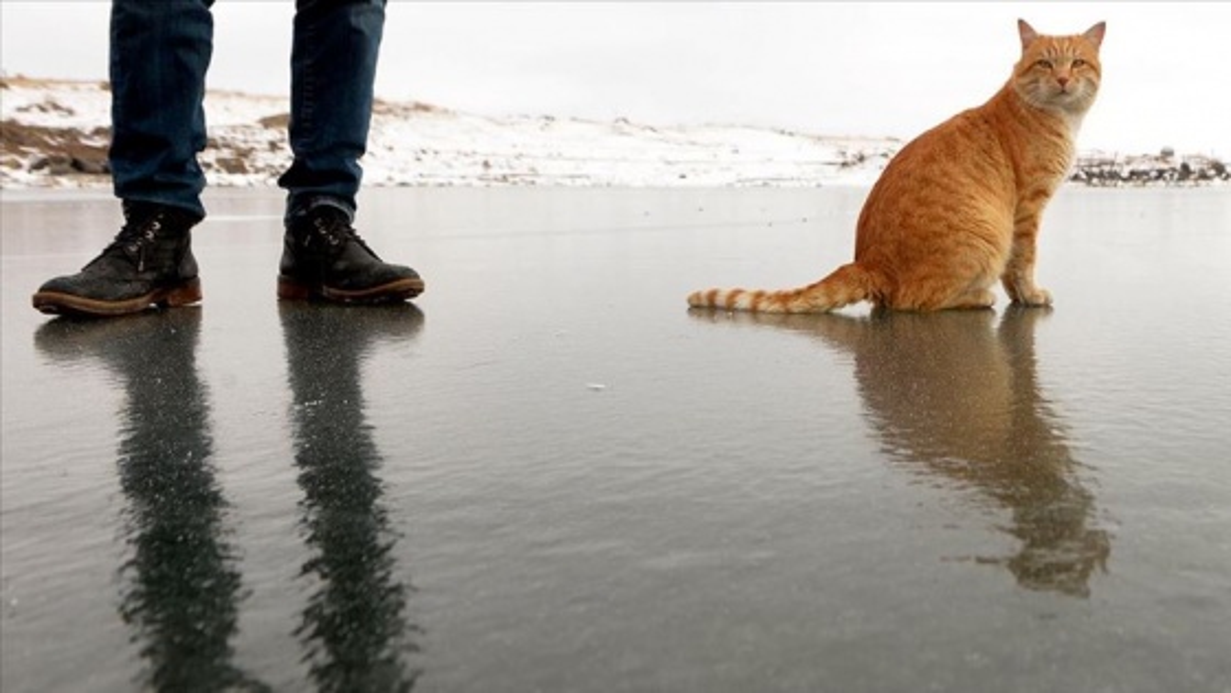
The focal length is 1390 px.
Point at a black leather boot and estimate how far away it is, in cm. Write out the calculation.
Pixel: (132, 269)
Edges: (42, 311), (198, 221)
Apparent size = √((198 − 42)² + (311 − 221)²) = 180 px
Physical size ≈ 27.3 cm
Depth = focal length × physical size / apparent size = 1390 × 27.3 / 180 = 210.8 cm
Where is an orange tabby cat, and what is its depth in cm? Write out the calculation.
Pixel: (961, 196)
Edges: (763, 311), (1102, 38)
Apparent size = √((1102 − 763)² + (311 − 38)²) = 435 px
Physical size ≈ 71.2 cm
Depth = focal length × physical size / apparent size = 1390 × 71.2 / 435 = 227.5 cm
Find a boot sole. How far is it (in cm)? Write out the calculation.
Pixel: (117, 306)
Edges: (36, 306), (198, 295)
Apparent size = √((198 − 36)² + (306 − 295)²) = 162 px
Physical size ≈ 25.2 cm
Depth = focal length × physical size / apparent size = 1390 × 25.2 / 162 = 216.2 cm
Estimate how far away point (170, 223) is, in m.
2.148
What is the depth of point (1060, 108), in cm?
241.7
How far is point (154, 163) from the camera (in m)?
2.104
